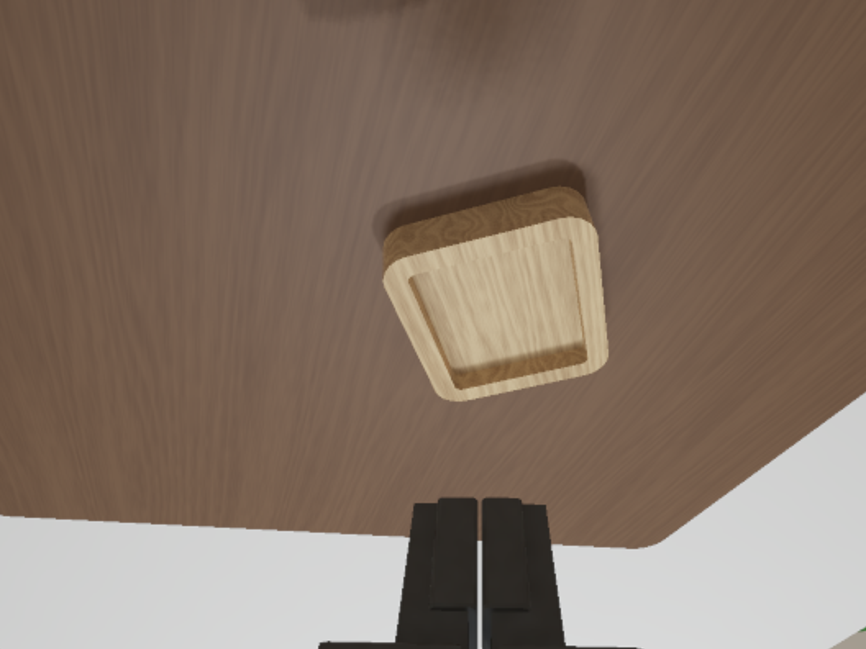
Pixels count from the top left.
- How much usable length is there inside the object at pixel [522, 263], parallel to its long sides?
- about 3 inches
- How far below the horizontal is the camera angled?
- about 42 deg
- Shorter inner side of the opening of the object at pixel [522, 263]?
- about 2 inches
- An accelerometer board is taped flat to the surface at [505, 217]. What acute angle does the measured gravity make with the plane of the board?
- about 0 deg
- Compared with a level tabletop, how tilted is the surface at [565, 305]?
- about 0 deg
